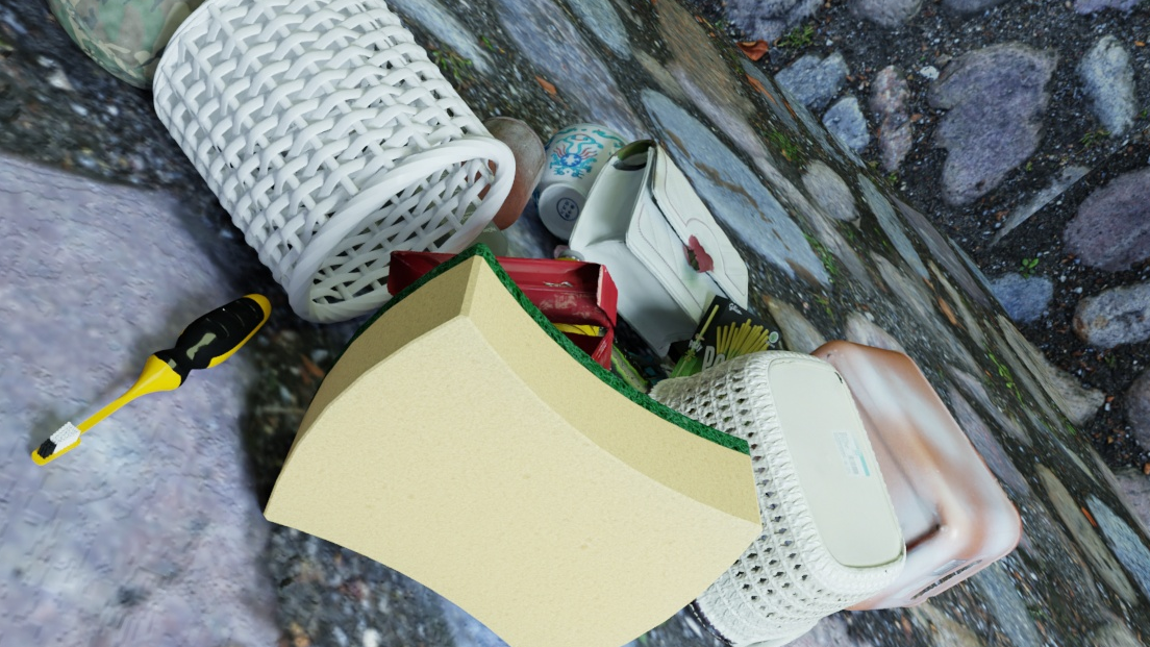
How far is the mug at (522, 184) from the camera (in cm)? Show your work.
Edge pixels: (498, 116), (507, 228)
True size ≈ 11.3 cm
Apparent size = √((507 − 498)² + (228 − 116)²) = 112 px
Focal length ≈ 960 px
Distance = focal length × true size ÷ apparent size = 960 × 11.3 ÷ 112 = 96.9 cm
